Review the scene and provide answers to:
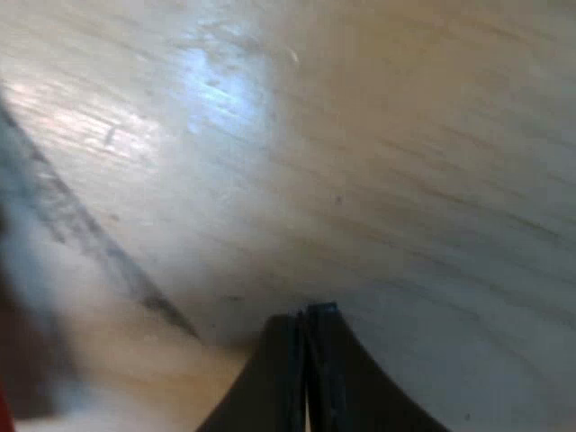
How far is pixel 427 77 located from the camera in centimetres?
10.6

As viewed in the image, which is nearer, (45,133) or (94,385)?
(45,133)

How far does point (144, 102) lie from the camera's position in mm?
111

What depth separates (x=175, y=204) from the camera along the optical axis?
11.8 centimetres

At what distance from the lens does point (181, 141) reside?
113mm

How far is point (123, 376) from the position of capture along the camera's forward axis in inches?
5.24

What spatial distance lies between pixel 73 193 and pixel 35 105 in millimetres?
19

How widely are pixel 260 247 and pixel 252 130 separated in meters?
0.026

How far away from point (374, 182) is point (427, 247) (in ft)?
0.060

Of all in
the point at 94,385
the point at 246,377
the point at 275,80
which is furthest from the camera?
the point at 94,385

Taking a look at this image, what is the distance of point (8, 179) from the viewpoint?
0.388 feet

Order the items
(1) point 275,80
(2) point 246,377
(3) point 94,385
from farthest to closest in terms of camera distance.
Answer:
(3) point 94,385 → (1) point 275,80 → (2) point 246,377

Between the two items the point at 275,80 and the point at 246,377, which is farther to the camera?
the point at 275,80

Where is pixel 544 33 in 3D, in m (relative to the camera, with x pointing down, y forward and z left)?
(-0.036, 0.103, -0.046)

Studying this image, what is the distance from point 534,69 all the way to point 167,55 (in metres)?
0.070

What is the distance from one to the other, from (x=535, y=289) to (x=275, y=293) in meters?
0.056

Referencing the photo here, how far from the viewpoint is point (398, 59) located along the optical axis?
0.106 metres

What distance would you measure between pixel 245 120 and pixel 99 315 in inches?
2.26

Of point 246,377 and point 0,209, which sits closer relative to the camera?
point 246,377

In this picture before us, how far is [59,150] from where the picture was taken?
0.115m

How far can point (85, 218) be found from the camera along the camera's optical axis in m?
0.120

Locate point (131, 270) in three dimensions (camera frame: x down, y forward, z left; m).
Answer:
(0.010, 0.124, 0.037)

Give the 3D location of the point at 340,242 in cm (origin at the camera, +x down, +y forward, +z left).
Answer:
(0.4, 11.8, -1.0)
